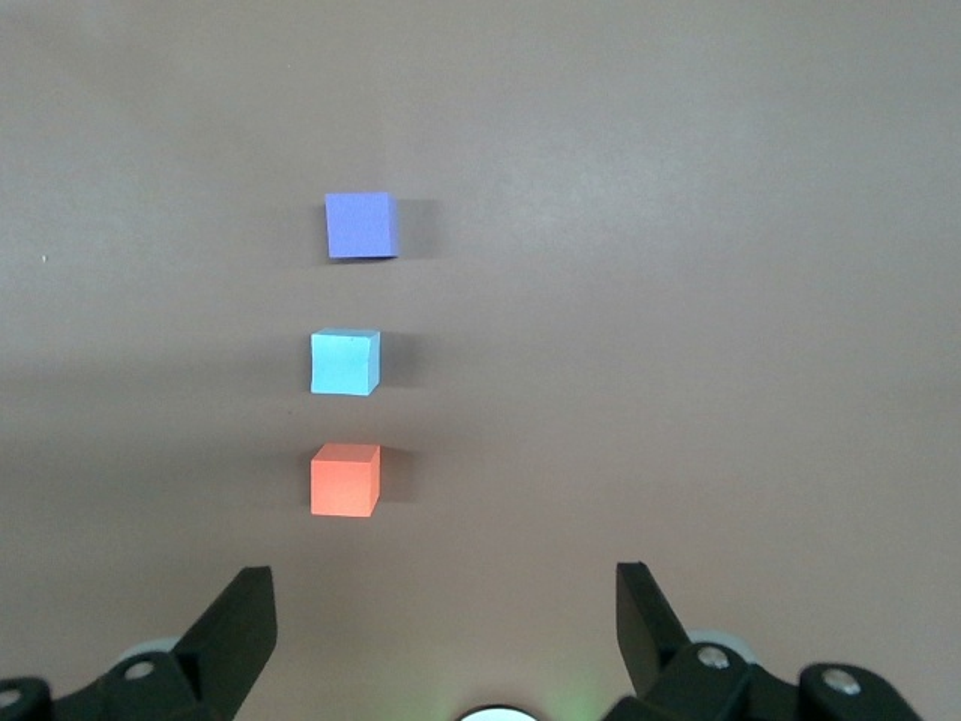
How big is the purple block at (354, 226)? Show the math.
True span ≈ 6.7 cm
Endpoints: (326, 226), (397, 226)
Span in pixels = 397 − 326 = 71 px
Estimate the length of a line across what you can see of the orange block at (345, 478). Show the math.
True span ≈ 7.7 cm
Endpoints: (344, 517), (347, 445)
Span in pixels = √((347 − 344)² + (517 − 445)²) = 72 px
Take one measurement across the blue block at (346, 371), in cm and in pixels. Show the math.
True span ≈ 6.4 cm
Endpoints: (346, 331), (346, 395)
Span in pixels = 395 − 331 = 64 px
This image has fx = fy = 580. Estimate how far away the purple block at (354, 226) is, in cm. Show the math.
Distance = focal length × true span ÷ span in pixels = 580 × 6.7 ÷ 71 = 54.7 cm
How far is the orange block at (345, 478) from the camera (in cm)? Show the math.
Distance = focal length × true span ÷ span in pixels = 580 × 7.7 ÷ 72 = 62.0 cm
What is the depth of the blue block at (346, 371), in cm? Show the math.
Distance = focal length × true span ÷ span in pixels = 580 × 6.4 ÷ 64 = 58.0 cm
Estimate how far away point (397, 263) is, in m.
0.621
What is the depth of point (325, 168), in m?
0.602
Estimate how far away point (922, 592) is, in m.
0.694
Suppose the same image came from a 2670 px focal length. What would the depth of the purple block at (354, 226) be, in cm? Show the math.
Distance = focal length × true span ÷ span in pixels = 2670 × 6.7 ÷ 71 = 252.0 cm
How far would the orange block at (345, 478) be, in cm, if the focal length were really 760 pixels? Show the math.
Distance = focal length × true span ÷ span in pixels = 760 × 7.7 ÷ 72 = 81.3 cm
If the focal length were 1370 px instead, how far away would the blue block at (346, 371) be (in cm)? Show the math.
Distance = focal length × true span ÷ span in pixels = 1370 × 6.4 ÷ 64 = 137.0 cm
